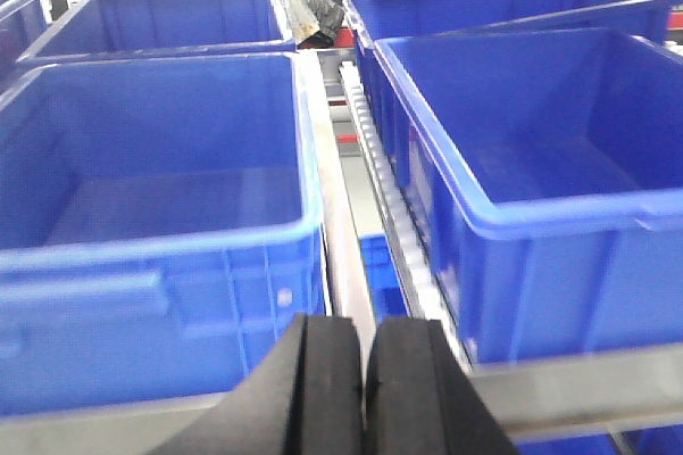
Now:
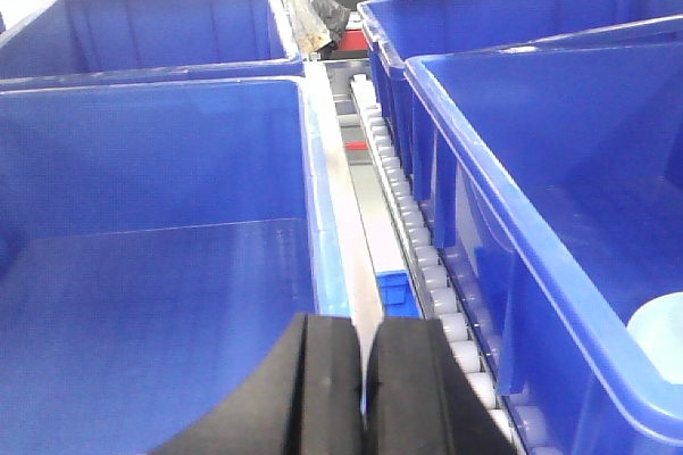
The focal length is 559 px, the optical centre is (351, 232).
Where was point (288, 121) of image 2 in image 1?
[283, 87]
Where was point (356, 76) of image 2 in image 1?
[344, 63]
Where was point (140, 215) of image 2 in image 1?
[169, 162]
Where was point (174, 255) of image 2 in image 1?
[196, 191]
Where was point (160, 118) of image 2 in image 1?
[186, 85]
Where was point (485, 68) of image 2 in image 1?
[438, 49]
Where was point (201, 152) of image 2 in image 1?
[217, 112]
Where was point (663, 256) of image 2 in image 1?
[571, 192]
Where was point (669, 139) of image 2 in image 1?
[587, 106]
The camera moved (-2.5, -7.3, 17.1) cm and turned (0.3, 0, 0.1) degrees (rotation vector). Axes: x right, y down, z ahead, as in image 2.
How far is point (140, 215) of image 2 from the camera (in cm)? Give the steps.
Match in image 1: (169, 162)
Lens distortion: small
Corrected for the turn = (169, 162) rotated by (-0.3, 0, -0.1) degrees = (169, 165)
Parallax in y = 165 - 215 = -50 px
Pixels from centre = 165 - 232 = -67 px
Depth = (focal length · move down - pixels from centre · move ahead) / parallax = (559 · (-7.3) - (-67) · 17.1) / (-50) = (-4080.7 - (-1145.7)) / (-50) = -2935 / (-50) = 58.7 cm
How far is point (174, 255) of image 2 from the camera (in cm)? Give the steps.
Match in image 1: (196, 191)
Lens distortion: small
Corrected for the turn = (196, 191) rotated by (-0.3, 0, -0.1) degrees = (196, 194)
Parallax in y = 194 - 255 = -61 px
Pixels from centre = 194 - 232 = -38 px
Depth = (focal length · move down - pixels from centre · move ahead) / parallax = (559 · (-7.3) - (-38) · 17.1) / (-61) = (-4080.7 - (-649.8)) / (-61) = -3430.9 / (-61) = 56.2 cm
